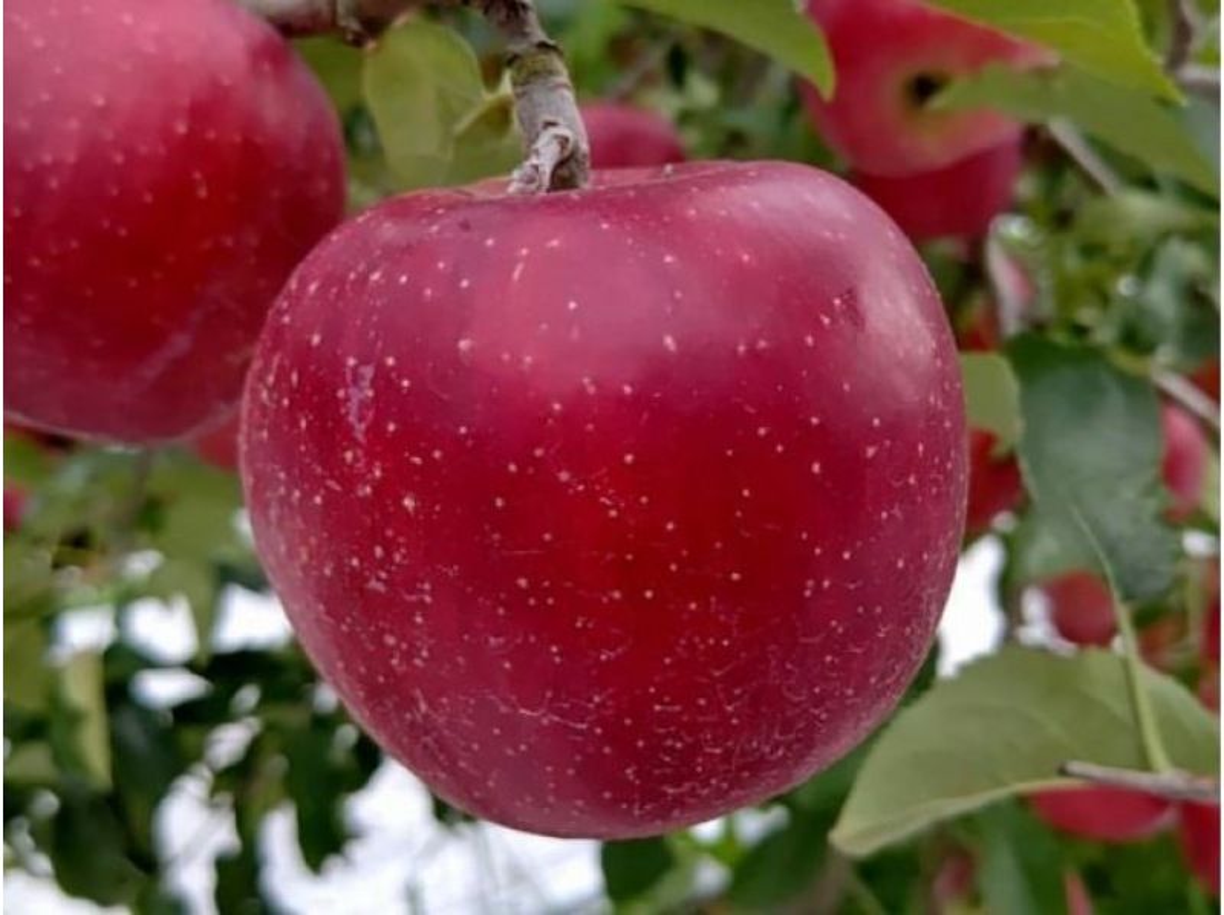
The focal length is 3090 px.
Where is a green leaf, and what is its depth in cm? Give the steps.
Pixel: (1091, 115)
Endpoints: (957, 81), (1214, 167)
Size in the image = √((1214 − 957)² + (167 − 81)²) = 271 px
Real size ≈ 3.7 cm
Depth = focal length × real size ÷ size in the image = 3090 × 3.7 ÷ 271 = 42.2 cm
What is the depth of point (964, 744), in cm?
41.4
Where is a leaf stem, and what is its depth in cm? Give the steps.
Pixel: (1131, 663)
Endpoints: (1076, 510), (1162, 770)
Size in the image = √((1162 − 1076)² + (770 − 510)²) = 274 px
Real size ≈ 3.8 cm
Depth = focal length × real size ÷ size in the image = 3090 × 3.8 ÷ 274 = 42.9 cm
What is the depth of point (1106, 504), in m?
0.439
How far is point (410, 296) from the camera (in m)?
0.324
